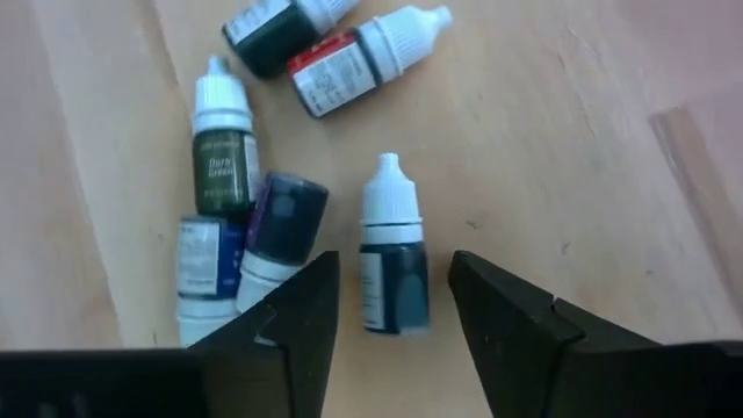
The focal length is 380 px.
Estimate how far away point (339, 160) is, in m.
0.117
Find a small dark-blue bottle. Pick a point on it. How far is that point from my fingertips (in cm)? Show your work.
Where the fingertips would meet: pixel (406, 272), depth ≈ 10.9 cm
Small dark-blue bottle: pixel (392, 249), depth ≈ 9.2 cm
Forward = object depth − fingertip depth = 9.2 − 10.9 = -1.7 cm
Right of the fingertips ≈ -0.5 cm
Down from the fingertips ≈ -0.9 cm
Total distance = √(forward² + right² + down²) = √((-1.7)² + (-0.5)² + (-0.9)²) = 2.0 cm
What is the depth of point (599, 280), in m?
0.104
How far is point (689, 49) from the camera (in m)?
0.104
